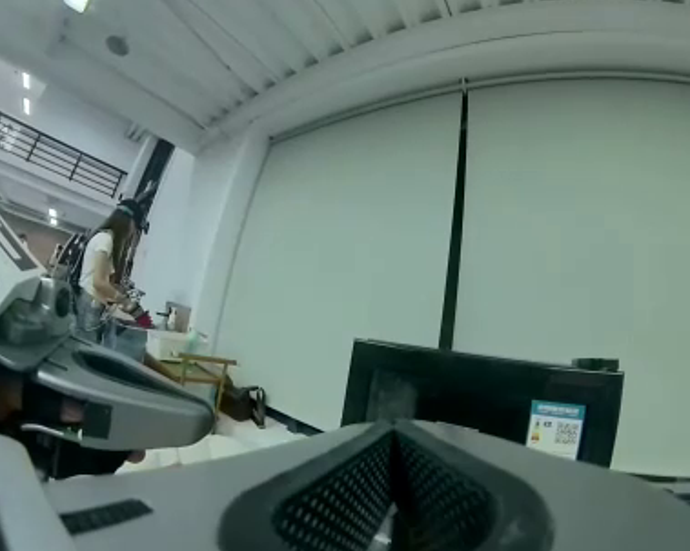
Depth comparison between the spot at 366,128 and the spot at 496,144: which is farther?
The spot at 366,128.
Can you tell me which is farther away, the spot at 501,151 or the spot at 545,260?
The spot at 501,151.
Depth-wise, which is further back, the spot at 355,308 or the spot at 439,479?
The spot at 355,308.
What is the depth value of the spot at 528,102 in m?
Around 1.111 m.
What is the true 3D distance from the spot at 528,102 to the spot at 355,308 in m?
Around 1.443 m.
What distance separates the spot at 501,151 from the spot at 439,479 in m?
Around 1.472 m.
